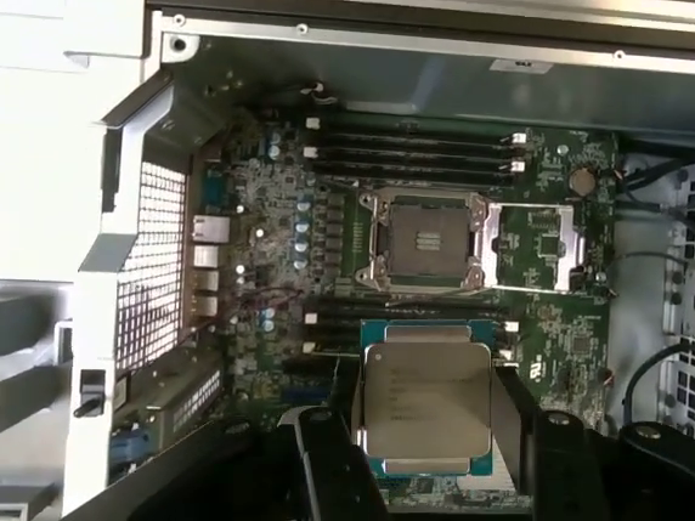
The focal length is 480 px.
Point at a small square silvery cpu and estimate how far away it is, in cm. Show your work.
Pixel: (425, 369)
Edge pixels: (425, 473), (428, 322)
Span in pixels = √((428 - 425)² + (473 - 322)²) = 151 px
Physical span ≈ 5.0 cm
Depth = focal length × physical span / span in pixels = 480 × 5.0 / 151 = 15.9 cm
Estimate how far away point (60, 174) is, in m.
0.358
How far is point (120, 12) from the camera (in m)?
0.192
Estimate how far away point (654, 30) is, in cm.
20.8
